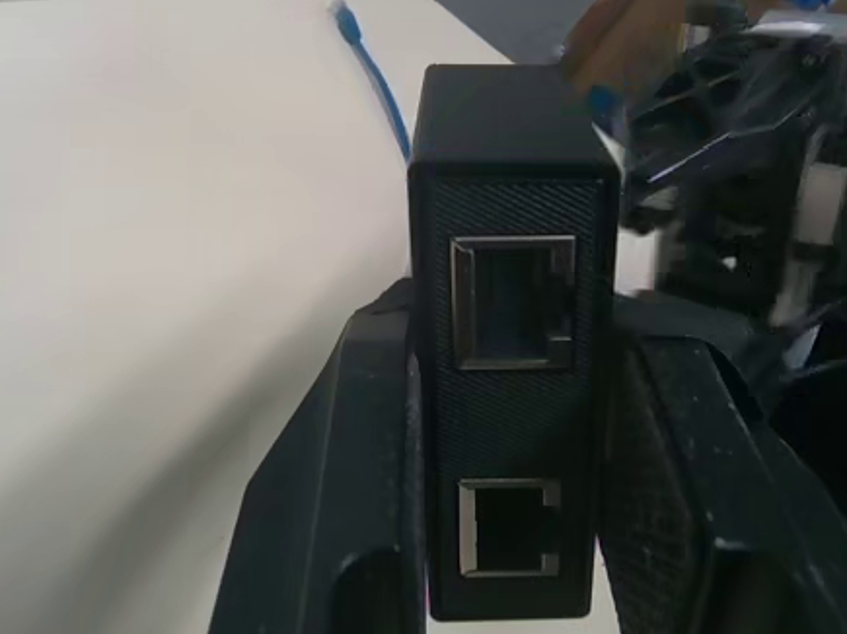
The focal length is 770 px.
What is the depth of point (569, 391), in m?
0.081
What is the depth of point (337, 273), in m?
0.314
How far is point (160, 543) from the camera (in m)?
0.194
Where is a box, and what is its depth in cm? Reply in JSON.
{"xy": [513, 358], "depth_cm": 8.0}
